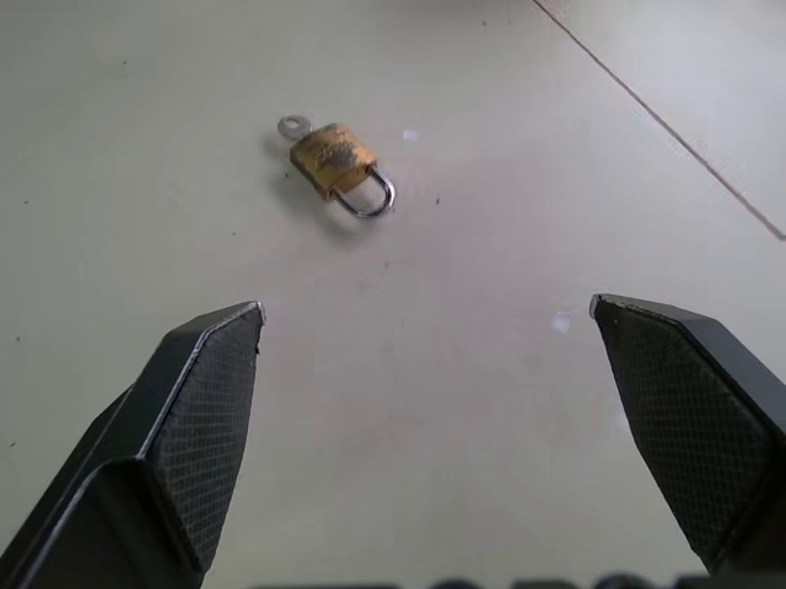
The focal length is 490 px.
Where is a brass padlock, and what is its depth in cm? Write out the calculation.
Pixel: (328, 153)
Opposite edges: (314, 185), (358, 141)
Apparent span = sqrt((358 - 314)^2 + (185 - 141)^2) = 62 px
Actual span: about 2.4 cm
Depth = focal length * actual span / apparent span = 490 * 2.4 / 62 = 19.0 cm
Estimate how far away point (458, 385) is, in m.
0.15
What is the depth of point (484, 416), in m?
0.14
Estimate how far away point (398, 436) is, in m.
0.13
